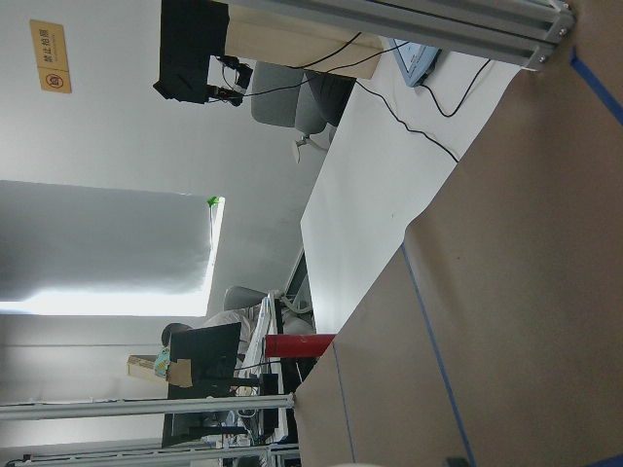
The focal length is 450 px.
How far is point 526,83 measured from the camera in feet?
1.718

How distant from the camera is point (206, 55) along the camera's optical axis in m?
1.108

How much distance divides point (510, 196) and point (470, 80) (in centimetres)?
34.2

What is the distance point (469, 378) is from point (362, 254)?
2.056 ft

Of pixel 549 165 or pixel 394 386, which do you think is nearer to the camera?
pixel 549 165

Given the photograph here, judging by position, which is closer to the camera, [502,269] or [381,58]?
[502,269]

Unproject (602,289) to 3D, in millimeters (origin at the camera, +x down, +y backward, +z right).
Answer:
(54, -421, 271)

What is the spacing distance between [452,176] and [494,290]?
183 millimetres

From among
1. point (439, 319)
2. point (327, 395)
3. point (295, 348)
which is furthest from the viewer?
point (295, 348)

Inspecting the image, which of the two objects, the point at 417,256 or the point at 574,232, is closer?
the point at 574,232

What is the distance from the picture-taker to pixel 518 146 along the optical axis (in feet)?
1.752

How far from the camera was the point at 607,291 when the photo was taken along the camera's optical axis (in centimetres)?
41.6

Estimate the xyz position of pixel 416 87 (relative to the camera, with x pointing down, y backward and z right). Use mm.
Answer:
(-317, -982, 225)

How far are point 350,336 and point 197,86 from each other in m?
0.742

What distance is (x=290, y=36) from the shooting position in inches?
43.24

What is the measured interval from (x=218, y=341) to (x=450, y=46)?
74.42 inches

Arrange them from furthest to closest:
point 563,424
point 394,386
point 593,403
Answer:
point 394,386
point 563,424
point 593,403

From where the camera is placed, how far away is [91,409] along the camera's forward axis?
3.971ft

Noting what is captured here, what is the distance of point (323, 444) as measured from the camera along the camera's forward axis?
43.68 inches

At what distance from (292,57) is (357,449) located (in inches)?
36.32

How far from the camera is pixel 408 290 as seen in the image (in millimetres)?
761

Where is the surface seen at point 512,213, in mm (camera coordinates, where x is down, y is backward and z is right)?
(-22, -538, 239)

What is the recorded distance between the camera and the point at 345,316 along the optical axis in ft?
4.259
